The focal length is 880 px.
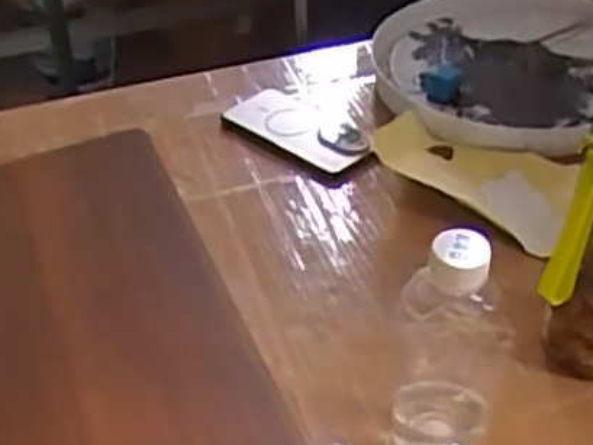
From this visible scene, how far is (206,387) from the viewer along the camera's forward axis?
63.1 cm

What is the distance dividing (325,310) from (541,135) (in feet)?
1.120

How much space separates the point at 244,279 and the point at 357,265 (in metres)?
0.100

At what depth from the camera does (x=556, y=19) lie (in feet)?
3.474

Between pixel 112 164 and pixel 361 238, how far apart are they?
249 millimetres

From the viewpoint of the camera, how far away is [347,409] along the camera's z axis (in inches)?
24.95

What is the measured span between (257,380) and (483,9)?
0.641m

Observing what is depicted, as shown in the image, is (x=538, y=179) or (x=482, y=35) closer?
(x=538, y=179)

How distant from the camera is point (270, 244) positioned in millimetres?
799

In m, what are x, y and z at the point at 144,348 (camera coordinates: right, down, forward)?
(-0.116, 0.096, 0.661)

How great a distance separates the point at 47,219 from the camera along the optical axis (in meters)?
0.786

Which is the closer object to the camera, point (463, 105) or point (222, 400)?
point (222, 400)

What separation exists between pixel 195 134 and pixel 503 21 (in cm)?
39.8

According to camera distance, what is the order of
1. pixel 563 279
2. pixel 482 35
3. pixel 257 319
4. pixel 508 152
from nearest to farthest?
1. pixel 563 279
2. pixel 257 319
3. pixel 508 152
4. pixel 482 35

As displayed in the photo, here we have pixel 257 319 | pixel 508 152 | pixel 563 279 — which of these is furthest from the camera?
pixel 508 152

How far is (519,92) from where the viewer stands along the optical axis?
0.975m

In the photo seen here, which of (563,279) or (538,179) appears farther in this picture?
(538,179)

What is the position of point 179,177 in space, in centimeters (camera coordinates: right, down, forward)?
(-11.6, -4.4, 87.0)

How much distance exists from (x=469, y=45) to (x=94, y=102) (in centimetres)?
43.5

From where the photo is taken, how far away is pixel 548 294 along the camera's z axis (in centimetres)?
61.4

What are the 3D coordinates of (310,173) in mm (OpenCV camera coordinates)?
(14, -49, 891)

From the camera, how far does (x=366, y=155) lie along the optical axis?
34.28 inches

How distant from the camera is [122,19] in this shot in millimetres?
2414
